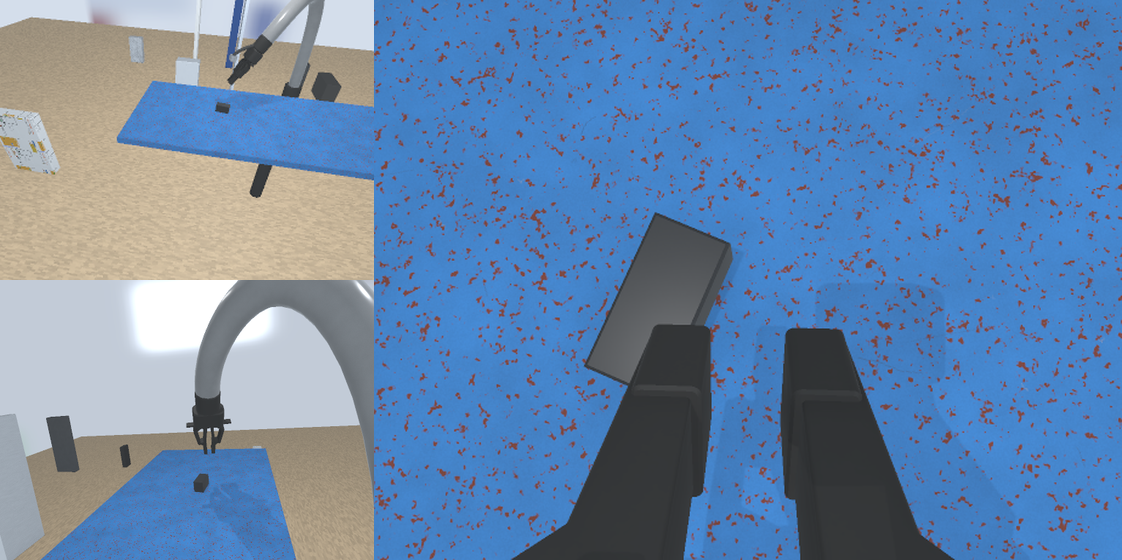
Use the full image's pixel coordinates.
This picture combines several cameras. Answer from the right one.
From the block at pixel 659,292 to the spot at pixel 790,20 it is 14.2 cm.
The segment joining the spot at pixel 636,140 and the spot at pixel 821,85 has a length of 8.5 cm.
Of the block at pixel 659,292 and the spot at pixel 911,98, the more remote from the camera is the spot at pixel 911,98.
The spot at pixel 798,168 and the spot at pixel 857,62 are 5.6 cm apart.
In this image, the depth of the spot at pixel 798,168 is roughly 22.8 cm.
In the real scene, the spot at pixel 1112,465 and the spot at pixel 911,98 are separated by 17.2 cm, point to point.
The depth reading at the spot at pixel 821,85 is 23.3 cm.
